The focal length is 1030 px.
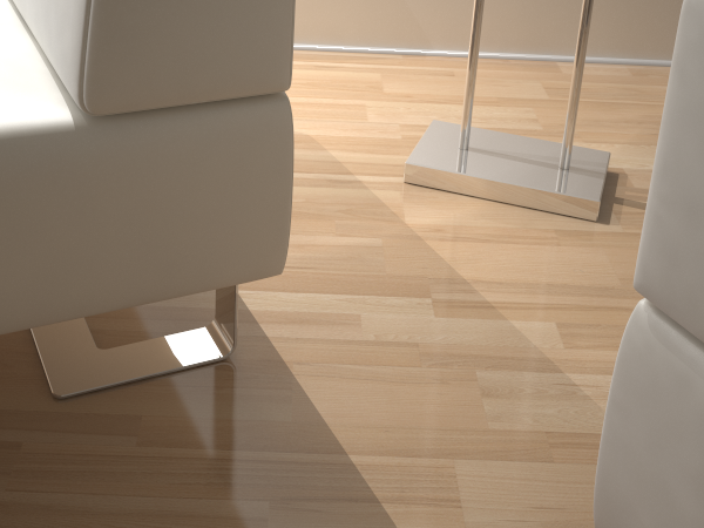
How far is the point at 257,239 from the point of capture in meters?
0.95

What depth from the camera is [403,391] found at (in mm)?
1164

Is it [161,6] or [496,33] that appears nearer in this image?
[161,6]

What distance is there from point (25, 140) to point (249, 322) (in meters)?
0.50

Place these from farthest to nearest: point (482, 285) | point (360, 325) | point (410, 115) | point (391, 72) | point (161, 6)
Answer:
1. point (391, 72)
2. point (410, 115)
3. point (482, 285)
4. point (360, 325)
5. point (161, 6)

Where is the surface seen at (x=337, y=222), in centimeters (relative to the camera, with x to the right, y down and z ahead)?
(-2, -6, 147)

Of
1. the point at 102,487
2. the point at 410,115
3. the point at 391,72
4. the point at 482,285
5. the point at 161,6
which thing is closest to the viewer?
the point at 161,6

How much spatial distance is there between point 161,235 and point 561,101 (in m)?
1.19

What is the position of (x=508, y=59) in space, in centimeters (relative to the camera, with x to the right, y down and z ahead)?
(32, -41, 208)

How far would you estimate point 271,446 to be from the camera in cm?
108

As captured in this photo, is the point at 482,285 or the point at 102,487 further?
the point at 482,285

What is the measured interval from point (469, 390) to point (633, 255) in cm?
40

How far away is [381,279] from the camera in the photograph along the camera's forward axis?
1.35 m

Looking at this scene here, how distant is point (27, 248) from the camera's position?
33.1 inches

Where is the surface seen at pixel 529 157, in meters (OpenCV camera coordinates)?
(0.28, -0.16, 1.61)

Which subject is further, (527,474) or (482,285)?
(482,285)

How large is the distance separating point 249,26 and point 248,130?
0.10 metres

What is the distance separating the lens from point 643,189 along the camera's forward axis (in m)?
1.62

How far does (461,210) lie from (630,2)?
795mm

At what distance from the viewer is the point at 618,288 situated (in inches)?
53.9

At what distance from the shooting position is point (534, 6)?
204cm

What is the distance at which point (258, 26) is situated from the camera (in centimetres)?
83

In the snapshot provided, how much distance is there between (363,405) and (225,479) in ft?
0.58
